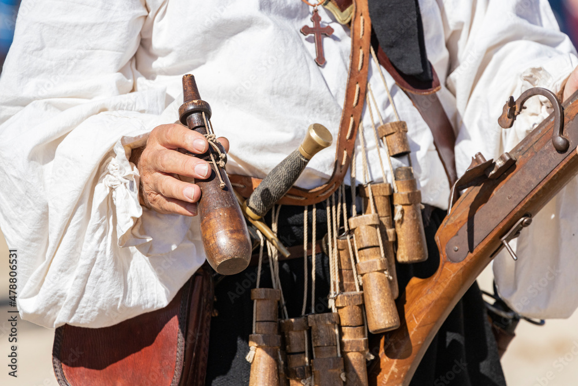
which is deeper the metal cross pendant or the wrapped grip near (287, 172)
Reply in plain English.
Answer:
That would be the metal cross pendant.
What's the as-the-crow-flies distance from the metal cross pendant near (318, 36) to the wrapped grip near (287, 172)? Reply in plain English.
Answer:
Roughly 22.5 centimeters.
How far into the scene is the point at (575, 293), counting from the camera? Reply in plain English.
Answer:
Depth: 97.7 centimeters.
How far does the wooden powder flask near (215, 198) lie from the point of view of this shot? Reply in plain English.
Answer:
About 64.7 centimeters.
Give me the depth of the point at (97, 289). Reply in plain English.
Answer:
Depth: 76.4 centimeters.
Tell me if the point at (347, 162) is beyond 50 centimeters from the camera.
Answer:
yes
